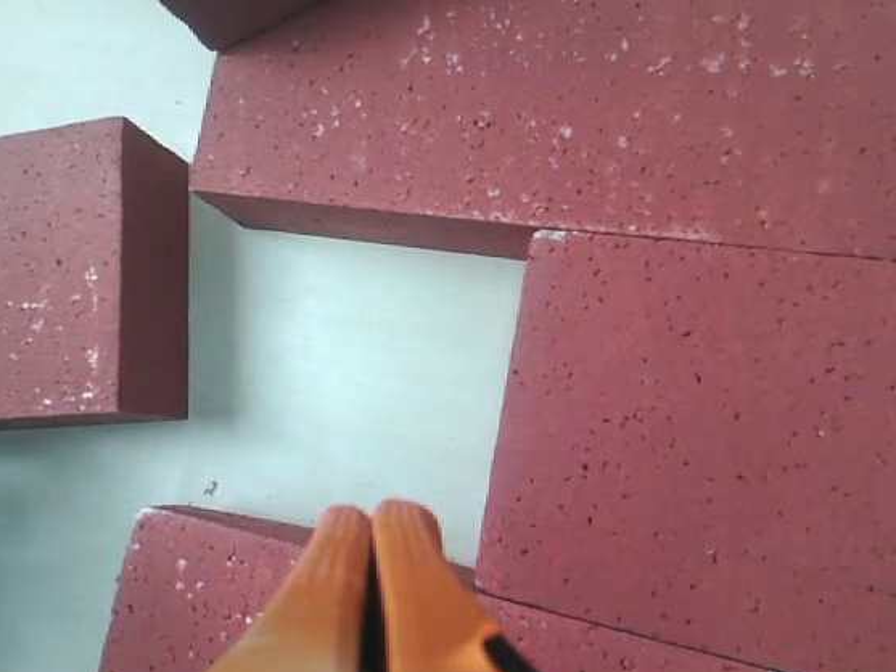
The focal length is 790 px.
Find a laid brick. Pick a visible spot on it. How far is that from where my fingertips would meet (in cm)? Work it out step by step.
Where the fingertips would meet: pixel (375, 561), depth ≈ 12.0 cm
Laid brick: pixel (703, 452), depth ≈ 23.4 cm
Ahead = object depth - fingertip depth = 23.4 - 12.0 = 11.4 cm
Right of the fingertips ≈ 9.6 cm
Down from the fingertips ≈ -0.2 cm
Straight-line distance = √(ahead² + right² + down²) = √(11.4² + 9.6² + (-0.2)²) = 14.9 cm
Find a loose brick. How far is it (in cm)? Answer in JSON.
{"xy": [13, 274], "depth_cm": 31.9}
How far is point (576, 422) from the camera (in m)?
0.246
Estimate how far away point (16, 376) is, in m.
0.312
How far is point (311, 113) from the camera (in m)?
0.293
